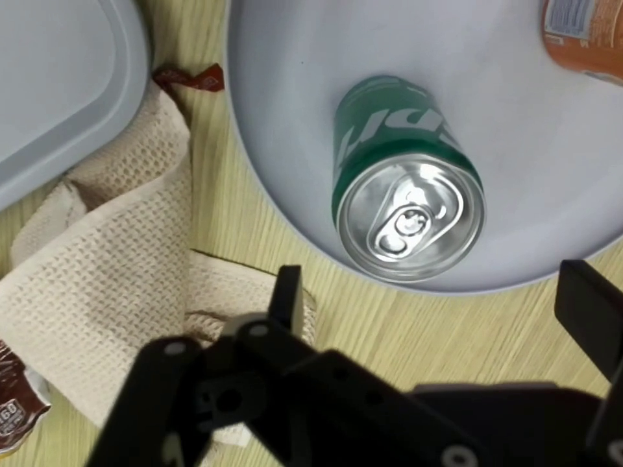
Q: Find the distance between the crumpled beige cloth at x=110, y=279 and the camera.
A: 0.249 m.
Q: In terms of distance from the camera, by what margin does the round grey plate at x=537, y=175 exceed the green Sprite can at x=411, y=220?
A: 0.102 m.
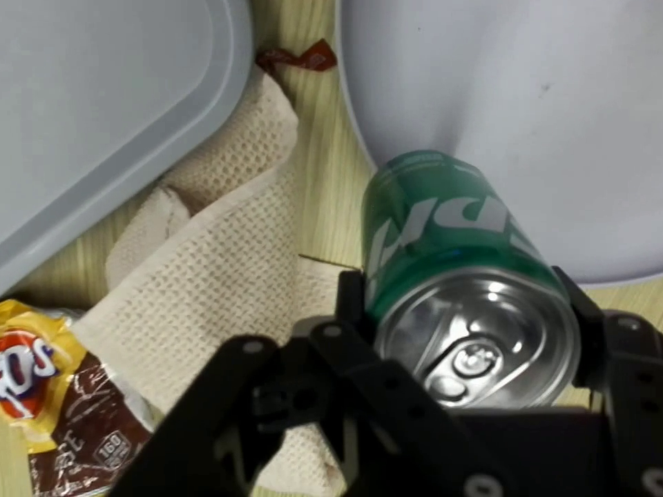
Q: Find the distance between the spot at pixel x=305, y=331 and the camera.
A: 0.127 m.
